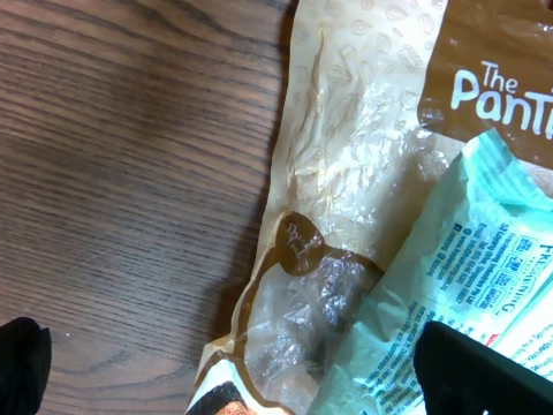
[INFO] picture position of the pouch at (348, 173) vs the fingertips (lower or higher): higher
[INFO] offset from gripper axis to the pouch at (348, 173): 41 mm right, then 30 mm up
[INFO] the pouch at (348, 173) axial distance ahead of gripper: 42 mm
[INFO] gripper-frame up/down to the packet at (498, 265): 20 mm up
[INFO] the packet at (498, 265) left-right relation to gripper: right
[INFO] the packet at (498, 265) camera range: 90 mm
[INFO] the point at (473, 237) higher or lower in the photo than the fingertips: higher
